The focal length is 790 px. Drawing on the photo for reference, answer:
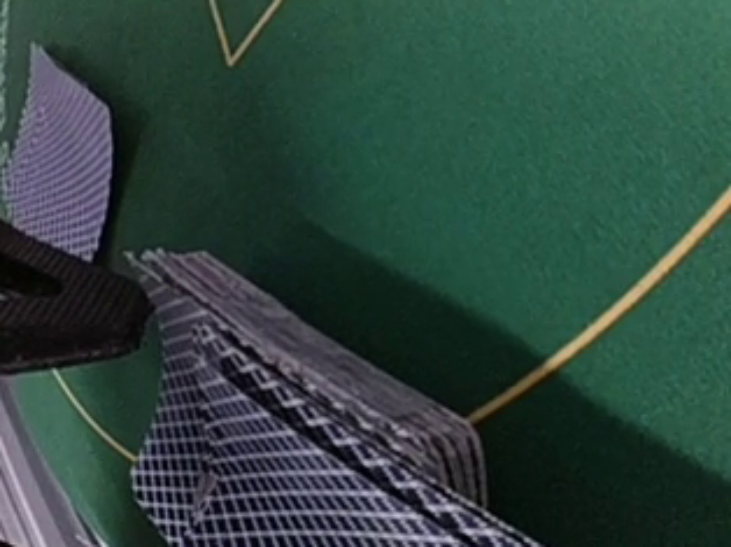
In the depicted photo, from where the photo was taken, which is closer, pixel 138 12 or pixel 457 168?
pixel 457 168

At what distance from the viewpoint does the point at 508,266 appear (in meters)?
0.117

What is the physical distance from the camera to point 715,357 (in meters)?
0.091

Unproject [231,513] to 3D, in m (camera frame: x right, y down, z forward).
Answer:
(-0.025, 0.042, 0.137)

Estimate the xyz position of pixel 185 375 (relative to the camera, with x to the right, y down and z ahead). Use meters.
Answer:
(-0.035, 0.019, 0.148)

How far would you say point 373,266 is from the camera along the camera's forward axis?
0.457 feet

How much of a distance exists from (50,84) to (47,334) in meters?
0.169

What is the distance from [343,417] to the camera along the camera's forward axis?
0.111 meters

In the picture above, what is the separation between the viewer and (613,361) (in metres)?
0.103

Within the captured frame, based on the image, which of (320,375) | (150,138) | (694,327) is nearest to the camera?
(694,327)

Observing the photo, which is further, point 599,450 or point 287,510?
point 287,510

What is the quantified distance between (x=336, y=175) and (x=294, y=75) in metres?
0.027

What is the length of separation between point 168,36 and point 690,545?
0.584ft

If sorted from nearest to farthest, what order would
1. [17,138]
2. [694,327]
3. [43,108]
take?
[694,327], [43,108], [17,138]

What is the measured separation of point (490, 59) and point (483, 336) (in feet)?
0.142

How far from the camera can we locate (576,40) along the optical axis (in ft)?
0.358

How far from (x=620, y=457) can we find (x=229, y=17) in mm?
135

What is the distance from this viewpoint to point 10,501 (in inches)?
12.85

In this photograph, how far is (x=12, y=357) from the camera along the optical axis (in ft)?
0.395

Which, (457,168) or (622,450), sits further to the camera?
(457,168)

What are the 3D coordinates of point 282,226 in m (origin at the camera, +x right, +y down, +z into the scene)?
(-0.017, -0.009, 0.161)

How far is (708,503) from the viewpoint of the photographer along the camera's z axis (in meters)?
0.091

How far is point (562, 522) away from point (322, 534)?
37 mm
